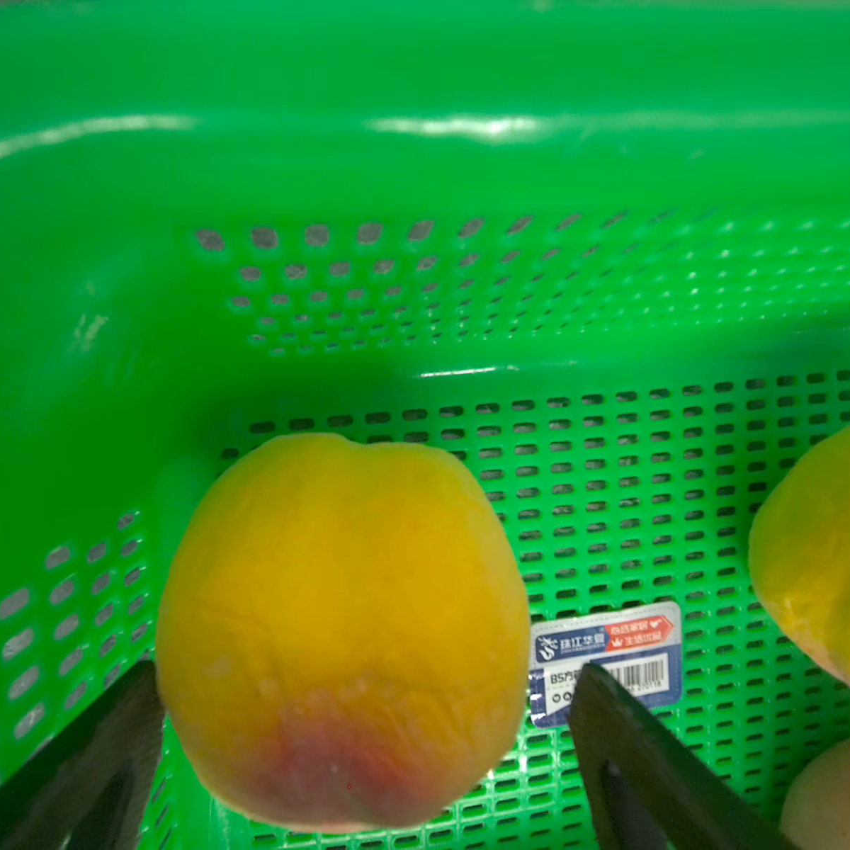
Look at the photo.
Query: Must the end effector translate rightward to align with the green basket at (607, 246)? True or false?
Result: true
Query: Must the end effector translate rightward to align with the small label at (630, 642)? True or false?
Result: true
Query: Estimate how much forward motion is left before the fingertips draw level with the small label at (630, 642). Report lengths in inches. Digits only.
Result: 2
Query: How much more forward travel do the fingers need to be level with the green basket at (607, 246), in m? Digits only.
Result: 0.02
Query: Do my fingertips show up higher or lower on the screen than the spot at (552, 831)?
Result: higher
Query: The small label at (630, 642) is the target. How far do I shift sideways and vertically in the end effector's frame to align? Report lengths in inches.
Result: 4 right / 2 down
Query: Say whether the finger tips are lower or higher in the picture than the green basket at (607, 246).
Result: lower
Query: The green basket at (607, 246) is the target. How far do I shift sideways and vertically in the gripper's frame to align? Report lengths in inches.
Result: 2 right / 3 up
